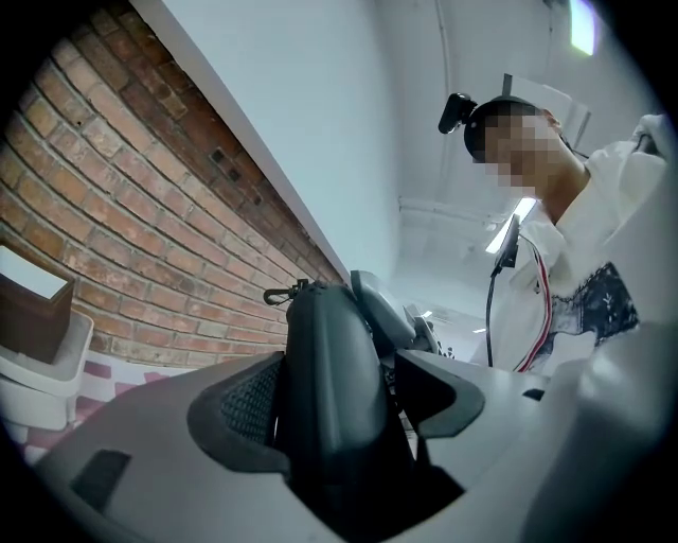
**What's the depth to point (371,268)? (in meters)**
1.458 m.

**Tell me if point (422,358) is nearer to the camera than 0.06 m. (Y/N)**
N.

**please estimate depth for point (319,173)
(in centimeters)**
52.6 cm.

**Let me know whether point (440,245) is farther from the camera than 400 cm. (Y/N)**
N.

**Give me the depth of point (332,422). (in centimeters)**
6.2 cm.

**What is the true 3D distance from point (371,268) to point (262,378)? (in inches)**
56.5 in.

